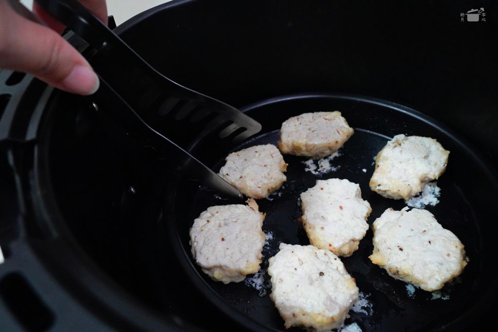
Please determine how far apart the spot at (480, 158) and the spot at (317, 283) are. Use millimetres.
About 135 mm.
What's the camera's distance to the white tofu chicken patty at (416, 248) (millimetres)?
The camera is 292 mm from the white tofu chicken patty at (416, 248).
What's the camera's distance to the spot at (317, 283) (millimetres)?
Looks like 275 mm.
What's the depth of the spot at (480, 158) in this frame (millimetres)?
I'd say 333 mm.
